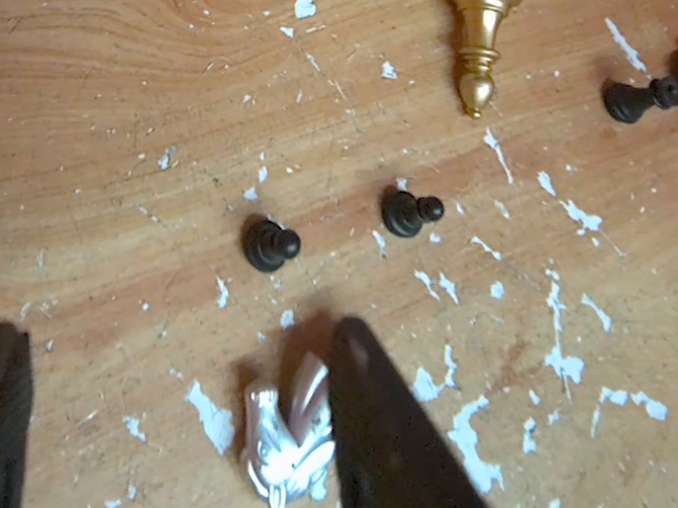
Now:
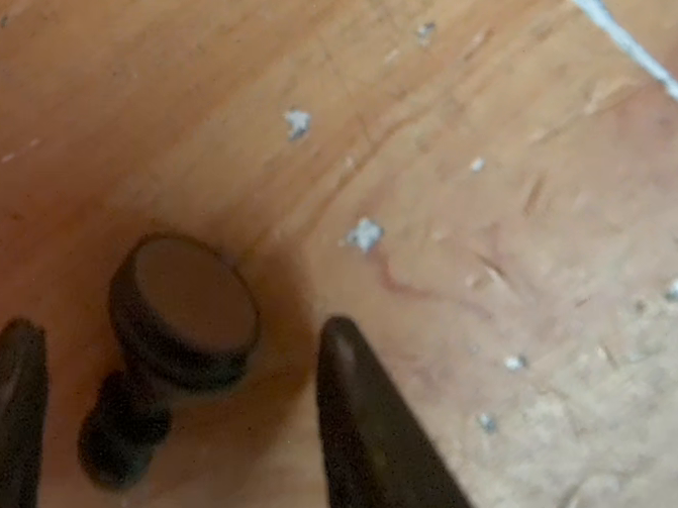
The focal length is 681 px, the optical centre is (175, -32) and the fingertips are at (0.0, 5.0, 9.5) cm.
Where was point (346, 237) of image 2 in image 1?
out of view
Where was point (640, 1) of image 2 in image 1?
out of view
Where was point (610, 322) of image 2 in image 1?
[242, 13]
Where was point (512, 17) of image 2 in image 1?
out of view
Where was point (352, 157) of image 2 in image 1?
out of view
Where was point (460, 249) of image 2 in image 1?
out of view
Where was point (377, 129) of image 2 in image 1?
out of view
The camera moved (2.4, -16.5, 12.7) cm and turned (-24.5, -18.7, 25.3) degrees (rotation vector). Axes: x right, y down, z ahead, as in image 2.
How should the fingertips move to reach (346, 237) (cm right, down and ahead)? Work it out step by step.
Match in image 1: out of view, so can't triangulate
Depth by eye ≈ 10.1 cm
Right of the camera ≈ 2.5 cm
Down from the camera ≈ 3.7 cm
Offset = (right, down, depth) - fingertips = (2.5, 3.7, 10.1) - (0.0, 5.0, 9.5) = (2.5, -1.3, 0.6) cm
If I closed now, would that point be between the fingertips? maybe
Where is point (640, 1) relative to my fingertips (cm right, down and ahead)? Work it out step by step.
Match in image 1: out of view, so can't triangulate
Depth by eye ≈ 9.8 cm
Right of the camera = (x - centre x) * depth / focal length = (640 - 175) * 9.8 / 681 = 6.7 cm
Down from the camera = (y - centre y) * depth / focal length = (1 - (-32)) * 9.8 / 681 = 0.5 cm
Offset = (right, down, depth) - fingertips = (6.7, 0.5, 9.8) - (0.0, 5.0, 9.5) = (6.7, -4.5, 0.3) cm
If I closed now, would that point be between the fingertips? no
